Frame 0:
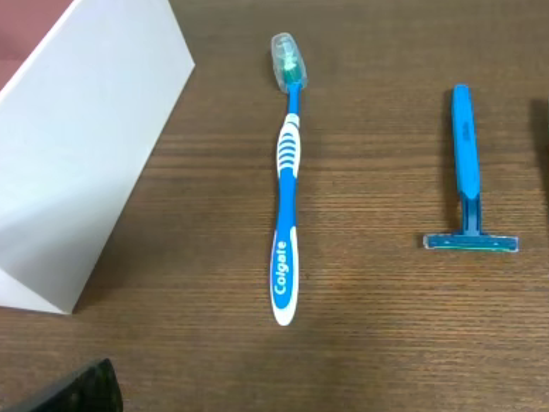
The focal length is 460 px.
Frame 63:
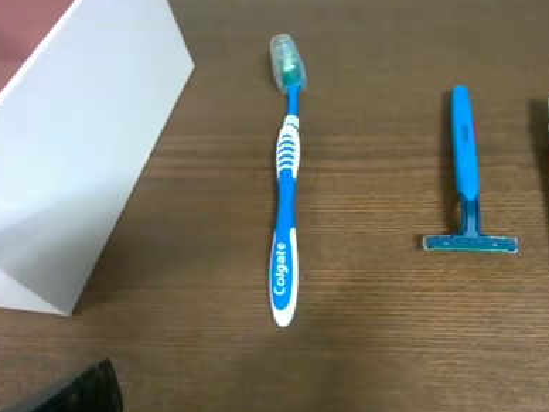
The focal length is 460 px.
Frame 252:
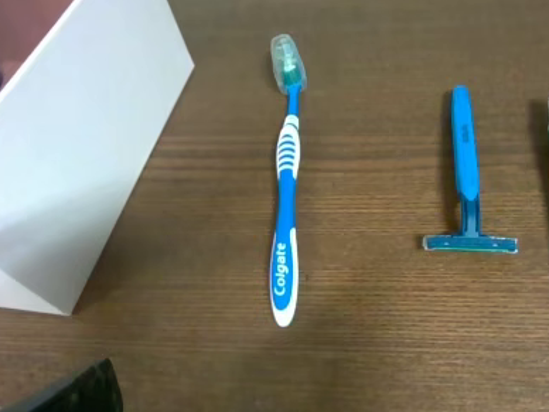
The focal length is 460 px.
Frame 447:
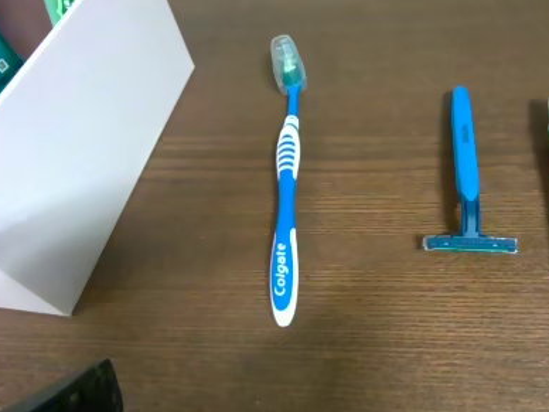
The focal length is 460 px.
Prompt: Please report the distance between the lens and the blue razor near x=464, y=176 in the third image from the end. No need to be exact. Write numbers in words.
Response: twenty-two centimetres

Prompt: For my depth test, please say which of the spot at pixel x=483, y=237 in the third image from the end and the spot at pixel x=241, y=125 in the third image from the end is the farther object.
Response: the spot at pixel x=241, y=125 in the third image from the end

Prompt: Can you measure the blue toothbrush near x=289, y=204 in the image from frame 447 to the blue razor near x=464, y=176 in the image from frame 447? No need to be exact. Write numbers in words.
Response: nine centimetres

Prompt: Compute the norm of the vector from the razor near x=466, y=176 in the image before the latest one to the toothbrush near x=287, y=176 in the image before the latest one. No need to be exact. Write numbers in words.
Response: nine centimetres

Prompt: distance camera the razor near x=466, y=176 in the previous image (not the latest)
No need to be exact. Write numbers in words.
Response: twenty-two centimetres

